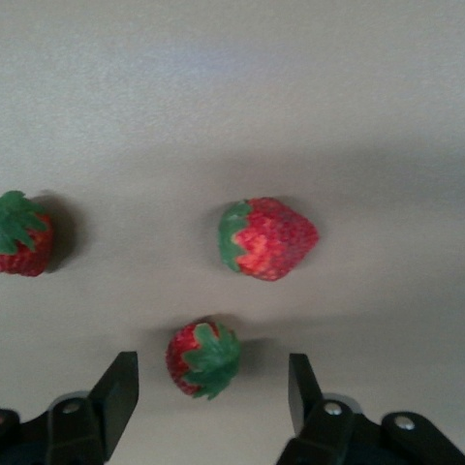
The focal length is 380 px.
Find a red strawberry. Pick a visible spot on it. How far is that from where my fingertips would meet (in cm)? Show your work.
Where the fingertips would meet: at (216, 370), depth ~ 16.4 cm
Red strawberry: at (264, 237), depth ~ 13.4 cm
Forward = object depth - fingertip depth = 13.4 - 16.4 = -3.0 cm
Right of the fingertips ~ 1.9 cm
Down from the fingertips ~ -5.8 cm
Total distance = sqrt(forward**2 + right**2 + down**2) = sqrt((-3.0)**2 + 1.9**2 + (-5.8)**2) = 6.8 cm
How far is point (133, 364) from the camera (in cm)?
15.0
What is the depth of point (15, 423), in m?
0.105
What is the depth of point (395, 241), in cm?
16.1
